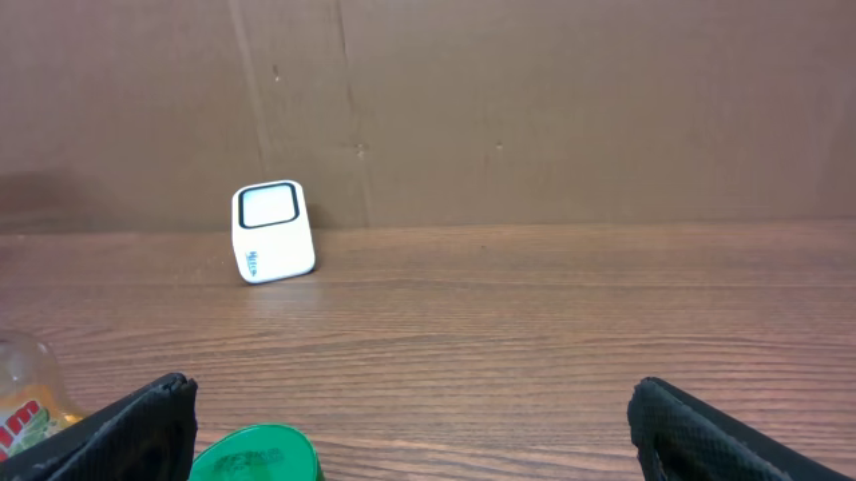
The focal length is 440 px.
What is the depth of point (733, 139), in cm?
53.3
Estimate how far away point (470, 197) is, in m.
0.615
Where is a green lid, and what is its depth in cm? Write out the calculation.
Location: (265, 453)
Edge pixels: (203, 452), (314, 452)
Size in the image = 314 − 203 = 111 px
Physical size ≈ 5.6 cm
Depth = focal length × physical size ÷ size in the image = 440 × 5.6 ÷ 111 = 22.2 cm
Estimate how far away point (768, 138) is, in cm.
52.7
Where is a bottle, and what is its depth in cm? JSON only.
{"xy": [40, 412], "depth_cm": 22.8}
